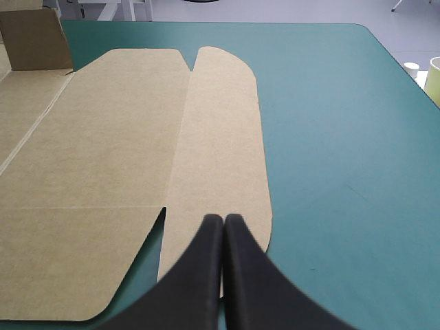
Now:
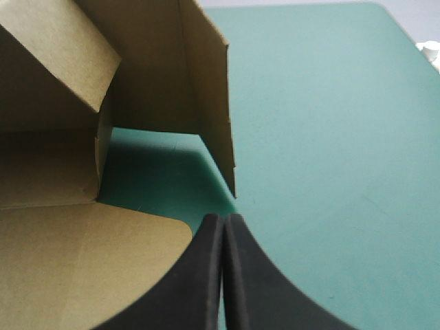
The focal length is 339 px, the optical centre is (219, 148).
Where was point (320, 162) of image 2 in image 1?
[304, 154]
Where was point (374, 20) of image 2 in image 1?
[356, 40]
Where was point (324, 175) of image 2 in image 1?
[308, 165]
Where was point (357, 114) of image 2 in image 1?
[340, 116]
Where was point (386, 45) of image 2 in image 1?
[367, 61]
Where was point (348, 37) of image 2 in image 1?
[333, 53]
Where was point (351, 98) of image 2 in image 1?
[335, 103]
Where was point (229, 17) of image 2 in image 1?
[223, 33]
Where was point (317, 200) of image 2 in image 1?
[301, 186]
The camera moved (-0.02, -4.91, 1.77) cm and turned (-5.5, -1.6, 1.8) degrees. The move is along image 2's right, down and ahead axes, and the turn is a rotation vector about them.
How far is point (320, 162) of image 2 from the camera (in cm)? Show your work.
In image 1: (304, 154)
Lens distortion: small
Without the rotation = (304, 154) rotated by (5.5, 1.6, -1.8) degrees = (314, 118)
Parallax in y = 118 - 162 = -44 px
Pixels from centre = 118 - 148 = -30 px
Depth = (focal length * move down - pixels from centre * move ahead) / parallax = (339 * (-4.91) - (-30) * 1.77) / (-44) = (-1664.49 - (-53.1)) / (-44) = -1611.39 / (-44) = 36.6 cm
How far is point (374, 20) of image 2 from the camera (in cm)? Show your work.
In image 1: (356, 40)
Lens distortion: small
Without the rotation = (356, 40) rotated by (5.5, 1.6, -1.8) degrees = (368, -3)
Parallax in y = -3 - 20 = -23 px
Pixels from centre = -3 - 148 = -151 px
Depth = (focal length * move down - pixels from centre * move ahead) / parallax = (339 * (-4.91) - (-151) * 1.77) / (-23) = (-1664.49 - (-267.27)) / (-23) = -1397.22 / (-23) = 60.7 cm
